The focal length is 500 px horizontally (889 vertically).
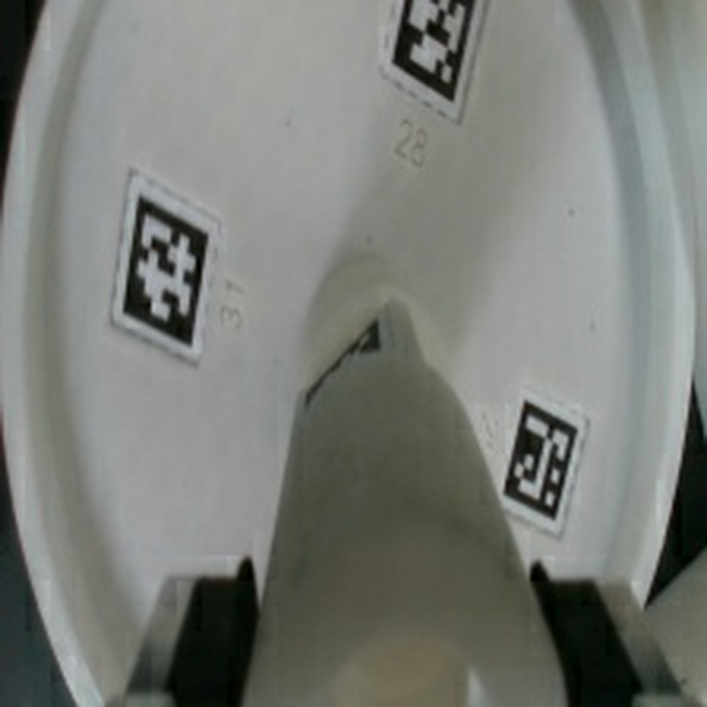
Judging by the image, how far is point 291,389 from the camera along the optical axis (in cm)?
15.4

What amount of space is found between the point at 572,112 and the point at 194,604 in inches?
5.23

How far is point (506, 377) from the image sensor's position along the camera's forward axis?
0.161 metres

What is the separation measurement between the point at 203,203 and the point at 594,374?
12.7 centimetres

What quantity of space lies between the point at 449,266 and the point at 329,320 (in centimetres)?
3.9

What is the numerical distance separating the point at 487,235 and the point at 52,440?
5.35 inches

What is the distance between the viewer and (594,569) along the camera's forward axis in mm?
172

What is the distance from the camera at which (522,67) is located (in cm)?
14.9

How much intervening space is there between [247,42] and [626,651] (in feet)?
0.398

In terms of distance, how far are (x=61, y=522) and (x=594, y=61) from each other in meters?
0.178

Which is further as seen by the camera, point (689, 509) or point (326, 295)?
point (689, 509)

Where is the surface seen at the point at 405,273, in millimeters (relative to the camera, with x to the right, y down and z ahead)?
(15, -13, 154)

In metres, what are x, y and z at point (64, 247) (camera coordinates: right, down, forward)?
(-0.083, -0.016, 0.142)

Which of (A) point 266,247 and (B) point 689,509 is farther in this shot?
(B) point 689,509

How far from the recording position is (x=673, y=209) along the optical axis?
0.492 feet

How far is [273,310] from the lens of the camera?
5.93 inches

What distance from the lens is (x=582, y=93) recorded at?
15.1cm

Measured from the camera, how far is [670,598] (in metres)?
0.181

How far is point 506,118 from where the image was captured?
151mm

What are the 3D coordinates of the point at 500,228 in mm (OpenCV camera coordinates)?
(44, -21, 155)

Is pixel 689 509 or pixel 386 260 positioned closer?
pixel 386 260
